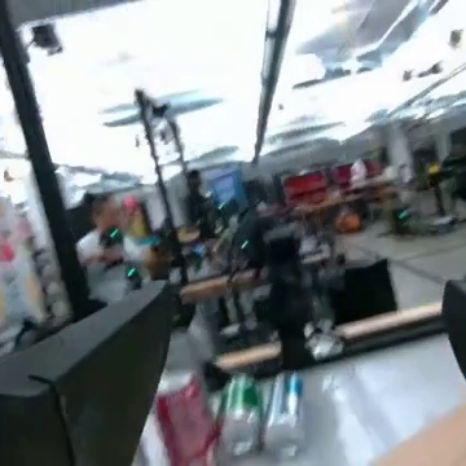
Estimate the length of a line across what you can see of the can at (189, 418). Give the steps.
Physical span ≈ 6.7 cm
Edge pixels: (160, 425), (211, 413)
Span in pixels = sqrt((211 - 160)^2 + (425 - 413)^2) = 52 px
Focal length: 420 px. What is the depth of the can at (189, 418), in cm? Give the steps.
Depth = focal length * physical span / span in pixels = 420 * 6.7 / 52 = 54.1 cm
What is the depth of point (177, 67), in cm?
371.5
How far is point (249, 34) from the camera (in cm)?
347.1
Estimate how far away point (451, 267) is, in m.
4.088
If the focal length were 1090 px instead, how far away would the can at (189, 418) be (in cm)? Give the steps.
Depth = focal length * physical span / span in pixels = 1090 * 6.7 / 52 = 140.4 cm
